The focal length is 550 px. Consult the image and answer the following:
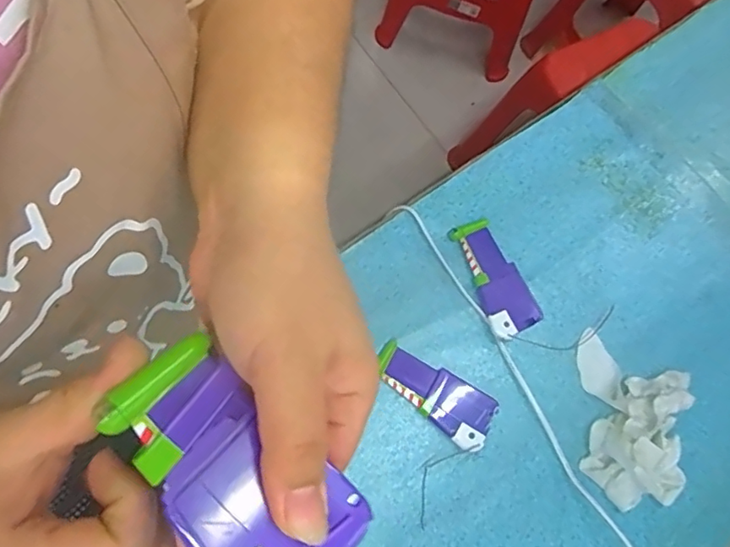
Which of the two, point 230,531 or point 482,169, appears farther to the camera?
point 482,169

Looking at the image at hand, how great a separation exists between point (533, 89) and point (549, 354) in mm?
670

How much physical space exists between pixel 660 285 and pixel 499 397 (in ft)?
0.680

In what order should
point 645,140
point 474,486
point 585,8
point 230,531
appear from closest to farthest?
point 230,531
point 474,486
point 645,140
point 585,8

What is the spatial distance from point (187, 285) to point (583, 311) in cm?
40.5

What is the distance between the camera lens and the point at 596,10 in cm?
154.5

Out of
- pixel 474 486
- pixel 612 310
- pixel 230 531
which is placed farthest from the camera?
pixel 612 310

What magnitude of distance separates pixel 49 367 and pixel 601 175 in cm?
54.5

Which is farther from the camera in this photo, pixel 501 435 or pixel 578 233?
pixel 578 233

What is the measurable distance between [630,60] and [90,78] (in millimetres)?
629

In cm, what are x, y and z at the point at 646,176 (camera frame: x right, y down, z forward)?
(30.3, -10.5, 58.8)

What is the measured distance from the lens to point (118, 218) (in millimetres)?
208

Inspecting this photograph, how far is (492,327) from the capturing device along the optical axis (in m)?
0.523

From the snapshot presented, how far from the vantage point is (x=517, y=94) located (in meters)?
1.053

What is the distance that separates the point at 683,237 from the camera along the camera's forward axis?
0.568 meters

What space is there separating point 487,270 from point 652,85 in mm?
311

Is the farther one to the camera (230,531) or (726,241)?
(726,241)

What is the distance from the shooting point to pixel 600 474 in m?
0.492

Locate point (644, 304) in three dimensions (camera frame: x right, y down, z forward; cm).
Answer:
(28.1, 3.1, 55.0)

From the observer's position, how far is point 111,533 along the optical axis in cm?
16.7

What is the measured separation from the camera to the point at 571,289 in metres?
0.550

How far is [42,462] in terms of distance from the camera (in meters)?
0.184

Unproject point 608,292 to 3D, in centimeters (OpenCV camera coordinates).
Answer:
(24.5, 1.9, 55.0)
